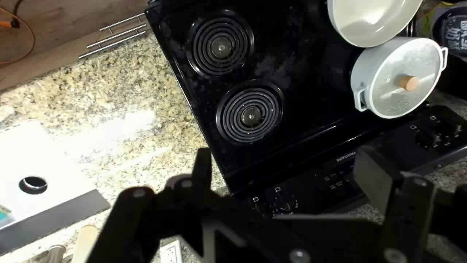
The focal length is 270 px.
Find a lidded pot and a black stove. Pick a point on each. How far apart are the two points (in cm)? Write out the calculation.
Lidded pot: at (397, 92), depth ≈ 83.4 cm
Black stove: at (303, 80), depth ≈ 84.2 cm
Offset in the image plane ≈ 29.5 cm
Depth offset = 84.2 - 83.4 = 0.8 cm
Straight-line distance = √(offset in the image plane² + depth offset²) = √(29.5² + 0.8²) = 29.5 cm
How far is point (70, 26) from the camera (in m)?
1.35
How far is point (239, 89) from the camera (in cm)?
79.1
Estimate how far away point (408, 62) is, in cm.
78.8
